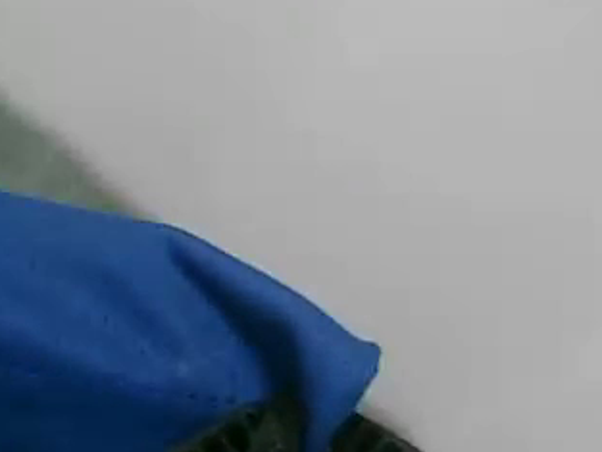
is point [572, 29] closer than 30 inches to the camera
Reply YES or NO.
YES
is point [372, 143] closer than 30 inches to the camera
Reply YES or NO.
YES
is point [100, 99] closer than 30 inches to the camera
Reply YES or NO.
YES
